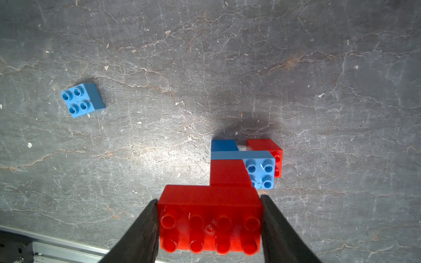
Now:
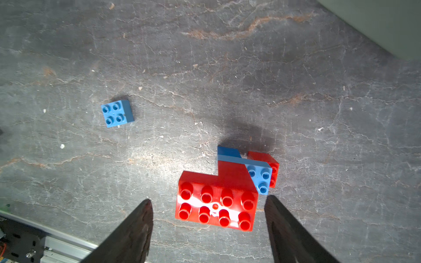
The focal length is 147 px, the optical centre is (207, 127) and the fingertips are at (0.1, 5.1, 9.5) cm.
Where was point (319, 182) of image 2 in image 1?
[321, 156]
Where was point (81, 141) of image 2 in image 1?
[50, 136]
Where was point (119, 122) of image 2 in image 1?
[85, 109]
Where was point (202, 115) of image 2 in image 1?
[182, 93]
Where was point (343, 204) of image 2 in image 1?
[348, 177]
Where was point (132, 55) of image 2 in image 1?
[90, 26]
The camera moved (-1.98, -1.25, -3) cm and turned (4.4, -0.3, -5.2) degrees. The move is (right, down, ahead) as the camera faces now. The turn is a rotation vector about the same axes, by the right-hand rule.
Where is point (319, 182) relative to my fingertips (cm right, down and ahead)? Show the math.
Same point in image 1: (321, 156)
Lens distortion: small
Corrected for the turn = (321, 156) rotated by (-4.4, 0.3, 5.2) degrees = (321, 179)
Parallax in y = 179 - 182 = -3 px, too small to triangulate
Depth by eye ~ 22.8 cm
Right of the camera ~ 17.4 cm
Down from the camera ~ 7.9 cm
From the fingertips = (right, down, depth) - fingertips = (17.4, 7.9, 22.8) - (0.1, 5.1, 9.5) = (17.3, 2.8, 13.3) cm
If I closed now, would that point be between the fingertips? no
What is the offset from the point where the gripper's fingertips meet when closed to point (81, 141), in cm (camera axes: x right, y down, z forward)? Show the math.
Same point in image 1: (50, 136)
Lens distortion: small
Corrected for the turn = (50, 136) rotated by (-4.4, 0.3, 5.2) degrees = (50, 133)
Parallax in x = 50 - 81 = -31 px
Pixels from centre = 50 - 207 = -157 px
Depth = (focal length * move right - pixels from centre * move ahead) / parallax = (147 * (-1.98) - (-157) * (-3)) / (-31) = (-291.06 - 471) / (-31) = -762.06 / (-31) = 24.6 cm
Right of the camera ~ -21.0 cm
Down from the camera ~ 2.1 cm
From the fingertips = (right, down, depth) - fingertips = (-21.0, 2.1, 24.6) - (0.1, 5.1, 9.5) = (-21.1, -3.0, 15.1) cm
If I closed now, would that point be between the fingertips? no
